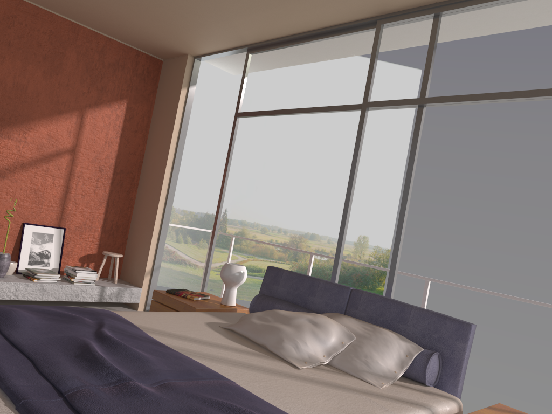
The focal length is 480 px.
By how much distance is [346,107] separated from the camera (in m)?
4.13

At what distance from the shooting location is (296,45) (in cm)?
474

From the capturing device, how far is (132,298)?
5621mm

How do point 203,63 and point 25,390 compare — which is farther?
point 203,63

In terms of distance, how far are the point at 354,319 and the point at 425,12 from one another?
7.87 ft

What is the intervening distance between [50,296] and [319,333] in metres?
3.43

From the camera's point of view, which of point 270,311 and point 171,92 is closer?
point 270,311

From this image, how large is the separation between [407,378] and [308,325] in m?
0.62

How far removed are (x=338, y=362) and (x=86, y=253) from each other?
412 centimetres

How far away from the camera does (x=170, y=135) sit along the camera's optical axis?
5.81 meters

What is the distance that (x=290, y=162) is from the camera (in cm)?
2302

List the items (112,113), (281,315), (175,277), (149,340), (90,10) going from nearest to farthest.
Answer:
(149,340)
(281,315)
(90,10)
(112,113)
(175,277)

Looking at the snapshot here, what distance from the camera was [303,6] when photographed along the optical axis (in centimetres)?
406

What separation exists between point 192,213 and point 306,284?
1945 cm

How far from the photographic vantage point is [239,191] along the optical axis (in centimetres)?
2275

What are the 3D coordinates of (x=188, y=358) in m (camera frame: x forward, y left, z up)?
(2.25, 0.41, -0.71)

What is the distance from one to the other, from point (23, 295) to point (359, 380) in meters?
3.76

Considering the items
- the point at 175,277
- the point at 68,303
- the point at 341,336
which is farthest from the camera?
the point at 175,277

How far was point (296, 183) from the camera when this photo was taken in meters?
23.0

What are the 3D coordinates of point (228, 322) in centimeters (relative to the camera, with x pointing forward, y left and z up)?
(329, 33, -79)

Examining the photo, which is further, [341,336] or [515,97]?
[515,97]

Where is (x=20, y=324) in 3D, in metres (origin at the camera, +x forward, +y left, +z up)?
(2.21, 1.18, -0.54)

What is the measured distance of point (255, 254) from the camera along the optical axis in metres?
22.7
